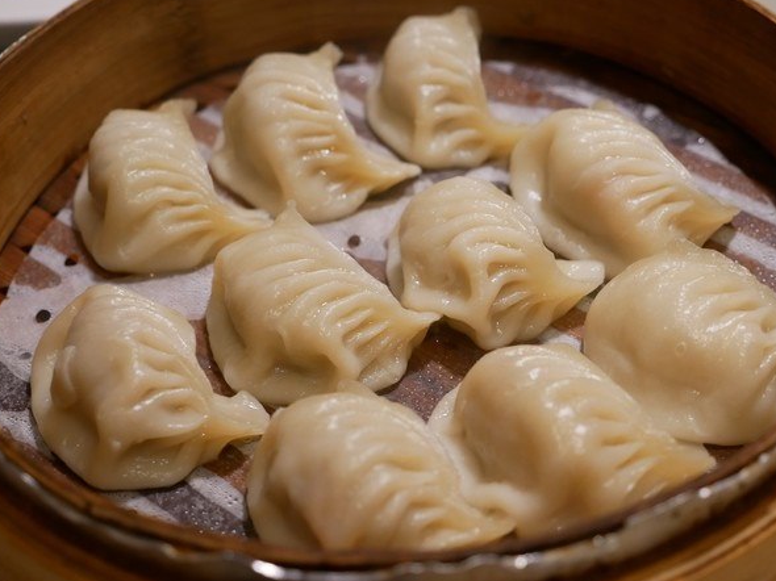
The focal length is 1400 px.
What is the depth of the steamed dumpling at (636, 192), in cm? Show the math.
Edges: (554, 112), (700, 246)
Actual span ~ 5.9 cm
Span in the image = sqrt((700 - 554)**2 + (246 - 112)**2) = 198 px
Depth = focal length * actual span / span in the image = 1400 * 5.9 / 198 = 41.7 cm
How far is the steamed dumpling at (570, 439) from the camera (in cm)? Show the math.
Edges: (478, 360), (654, 495)
Actual span ~ 5.5 cm
Span in the image = sqrt((654 - 478)**2 + (495 - 360)**2) = 222 px
Depth = focal length * actual span / span in the image = 1400 * 5.5 / 222 = 34.7 cm
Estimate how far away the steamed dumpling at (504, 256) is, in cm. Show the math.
Edges: (408, 202), (563, 316)
Actual span ~ 5.4 cm
Span in the image = sqrt((563 - 408)**2 + (316 - 202)**2) = 192 px
Depth = focal length * actual span / span in the image = 1400 * 5.4 / 192 = 39.4 cm
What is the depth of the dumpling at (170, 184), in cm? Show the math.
Edges: (110, 112), (209, 263)
Actual span ~ 5.4 cm
Span in the image = sqrt((209 - 110)**2 + (263 - 112)**2) = 181 px
Depth = focal length * actual span / span in the image = 1400 * 5.4 / 181 = 41.8 cm
